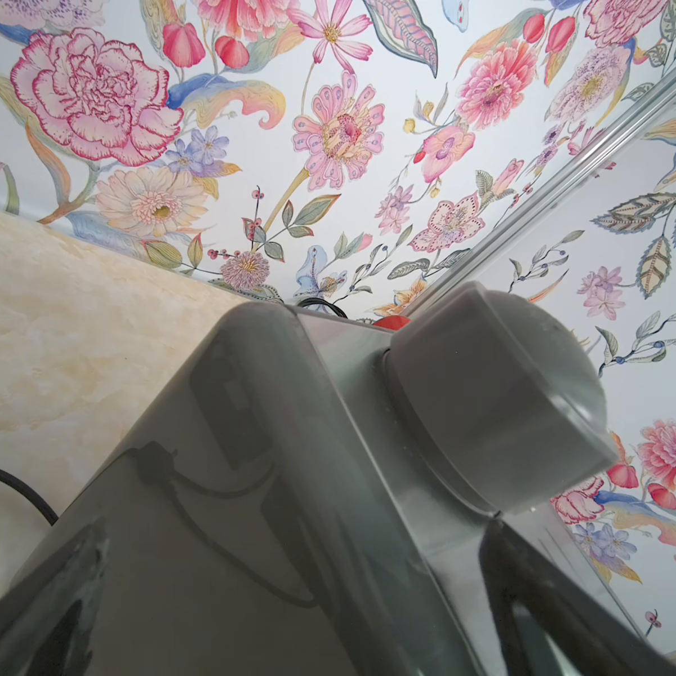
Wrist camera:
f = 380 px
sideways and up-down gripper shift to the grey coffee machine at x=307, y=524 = 0.2cm to the right, then 1.1cm up
